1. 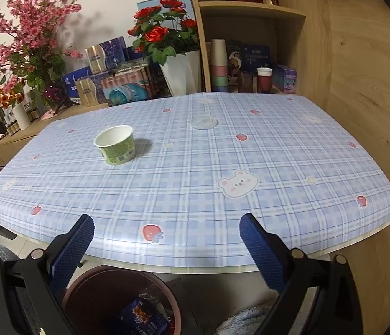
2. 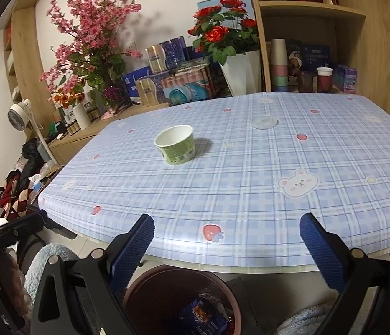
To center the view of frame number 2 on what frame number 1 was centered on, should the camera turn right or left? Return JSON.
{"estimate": "right"}

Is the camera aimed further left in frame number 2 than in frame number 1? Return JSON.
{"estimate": "yes"}

